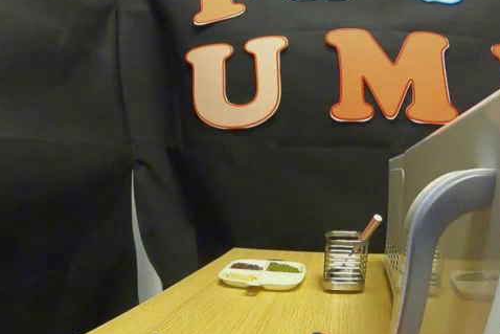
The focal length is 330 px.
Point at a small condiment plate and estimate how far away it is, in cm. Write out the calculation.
Pixel: (237, 276)
Endpoints: (221, 270), (303, 277)
Apparent span = sqrt((303 - 221)^2 + (277 - 270)^2) = 82 px
Actual span: about 16.2 cm
Distance = focal length * actual span / apparent span = 330 * 16.2 / 82 = 65.2 cm
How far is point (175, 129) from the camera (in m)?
1.065
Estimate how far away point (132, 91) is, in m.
1.036
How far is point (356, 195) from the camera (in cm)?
90.2
